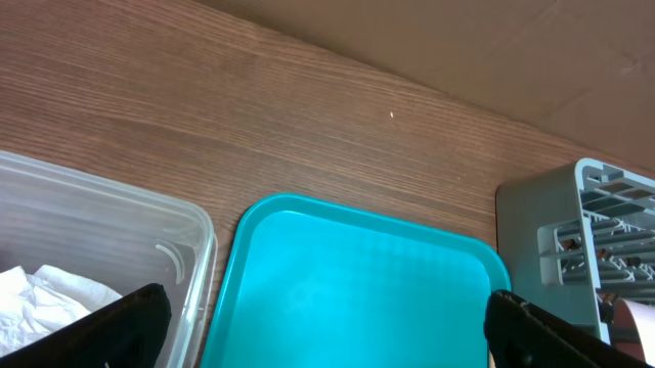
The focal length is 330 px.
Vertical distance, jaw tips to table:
22.9 cm
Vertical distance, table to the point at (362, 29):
4.7 cm
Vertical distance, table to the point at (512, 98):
3.4 cm
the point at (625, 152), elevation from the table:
1.6 cm
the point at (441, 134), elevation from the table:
0.0 cm
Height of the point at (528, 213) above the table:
4.5 cm
